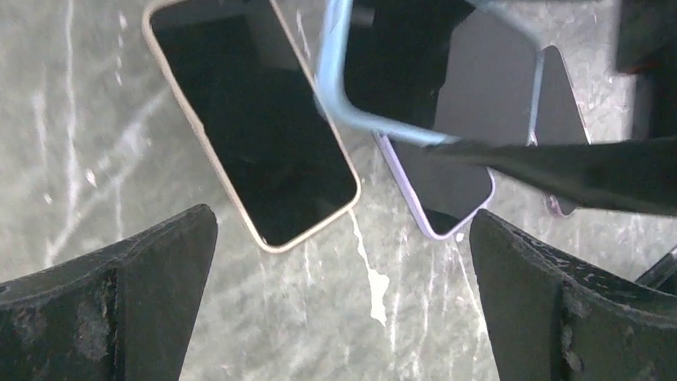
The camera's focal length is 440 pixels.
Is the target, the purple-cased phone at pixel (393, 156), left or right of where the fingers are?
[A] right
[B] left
A
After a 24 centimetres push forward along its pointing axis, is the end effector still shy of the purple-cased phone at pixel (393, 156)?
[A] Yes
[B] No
B
